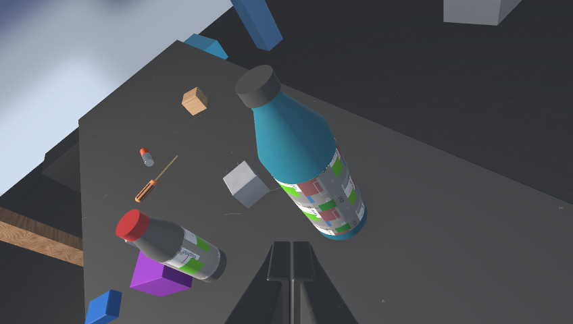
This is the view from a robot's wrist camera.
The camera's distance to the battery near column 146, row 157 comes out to 60.0 cm.
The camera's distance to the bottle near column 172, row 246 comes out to 28.9 cm.
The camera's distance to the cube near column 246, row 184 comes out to 37.4 cm.
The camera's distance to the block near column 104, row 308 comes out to 37.9 cm.
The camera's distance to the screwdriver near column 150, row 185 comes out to 53.7 cm.
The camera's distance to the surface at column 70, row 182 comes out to 189.7 cm.
